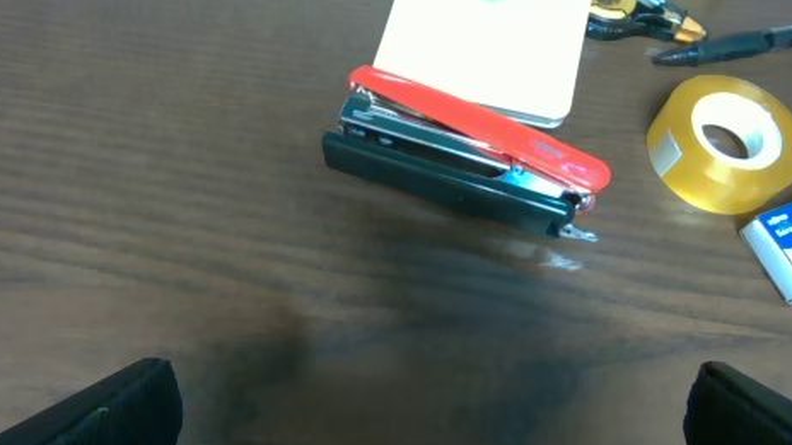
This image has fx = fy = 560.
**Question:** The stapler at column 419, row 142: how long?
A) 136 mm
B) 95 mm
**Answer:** B)

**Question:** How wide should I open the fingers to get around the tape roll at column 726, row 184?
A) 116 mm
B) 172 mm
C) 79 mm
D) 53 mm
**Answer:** D)

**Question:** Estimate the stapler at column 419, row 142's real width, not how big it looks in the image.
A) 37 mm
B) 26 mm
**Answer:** A)

